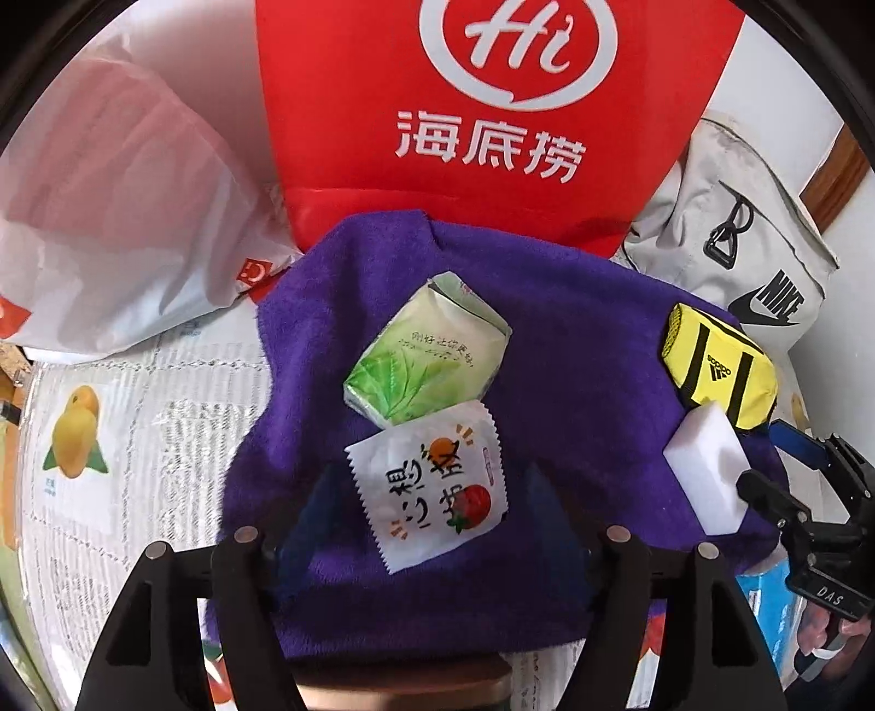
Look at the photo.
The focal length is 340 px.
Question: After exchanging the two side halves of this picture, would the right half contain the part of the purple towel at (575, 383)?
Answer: no

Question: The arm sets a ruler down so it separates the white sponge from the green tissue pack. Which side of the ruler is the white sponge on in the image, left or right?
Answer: right

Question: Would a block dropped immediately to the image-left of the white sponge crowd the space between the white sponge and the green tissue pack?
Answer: yes

